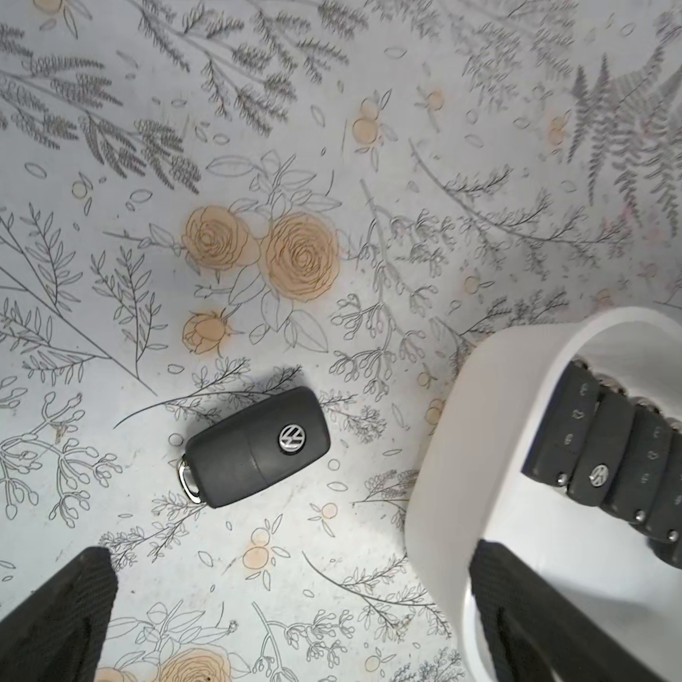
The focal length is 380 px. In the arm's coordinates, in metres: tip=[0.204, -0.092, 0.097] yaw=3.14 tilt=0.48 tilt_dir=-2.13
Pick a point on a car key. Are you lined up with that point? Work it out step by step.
Car key: pixel (270, 439)
Spot straight below the gripper: (241, 455)
Offset right in the image ≈ 0.013 m
Offset up in the image ≈ 0.006 m
Image right, in the arm's axes = (cos(yaw), sin(yaw)) = (cos(3.14), sin(3.14)) = (-1.000, 0.002)
Image up, in the arm's axes = (-sin(yaw), cos(yaw)) = (-0.002, -1.000)
Move = offset right × image right + offset up × image up = 0.013 × (-1.000, 0.002) + 0.006 × (-0.002, -1.000) = (-0.013, -0.006) m
Goal = tip + move = (0.204, -0.092) + (-0.013, -0.006) = (0.191, -0.098) m
Distance to move = √((-0.013)² + (-0.006)²) = 0.014 m
Lined up (within 0.02 m)? 0.014 < 0.02, so yes
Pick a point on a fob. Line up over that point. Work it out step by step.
Fob: pixel (611, 427)
Spot straight below the gripper: (241, 455)
Offset right in the image ≈ 0.210 m
Offset up in the image ≈ -0.004 m
Image right, in the arm's axes = (cos(yaw), sin(yaw)) = (cos(3.14), sin(3.14)) = (-1.000, 0.002)
Image up, in the arm's axes = (-sin(yaw), cos(yaw)) = (-0.002, -1.000)
Move = offset right × image right + offset up × image up = 0.210 × (-1.000, 0.002) + (-0.004) × (-0.002, -1.000) = (-0.210, 0.004) m
Goal = tip + move = (0.204, -0.092) + (-0.210, 0.004) = (-0.006, -0.088) m
Distance to move = √((-0.210)² + 0.004²) = 0.210 m
Lined up before the move (within 0.02 m)? 0.210 ≥ 0.02, so no
